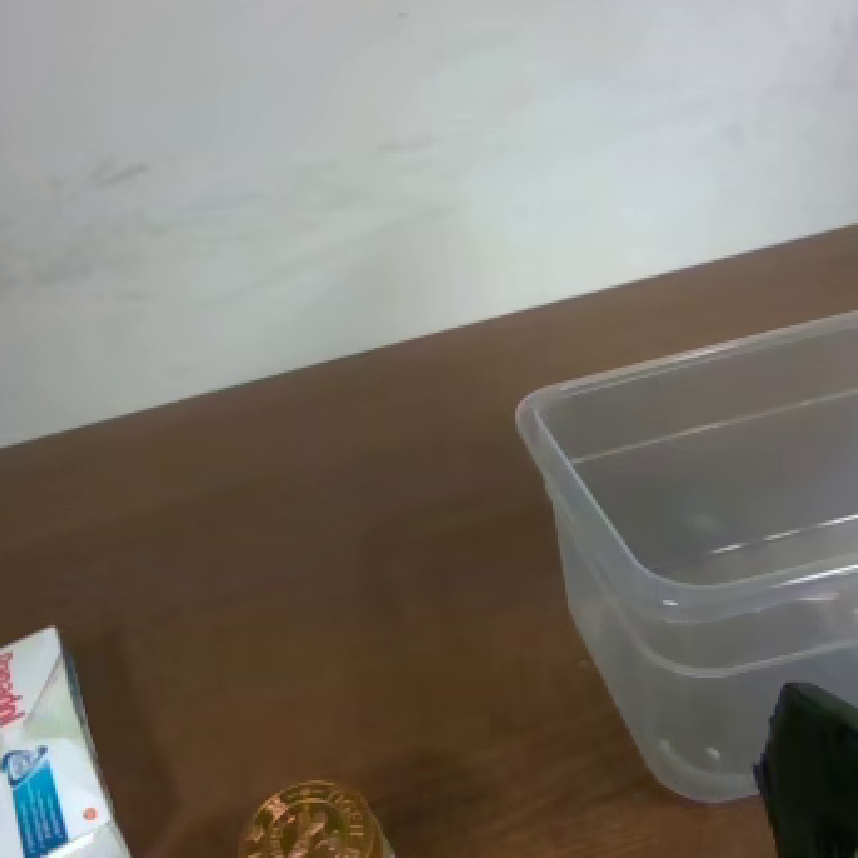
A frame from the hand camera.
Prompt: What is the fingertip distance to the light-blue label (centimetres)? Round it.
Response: 23

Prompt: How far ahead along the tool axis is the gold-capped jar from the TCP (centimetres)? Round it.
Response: 8

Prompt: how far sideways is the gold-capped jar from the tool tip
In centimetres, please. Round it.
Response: left 2

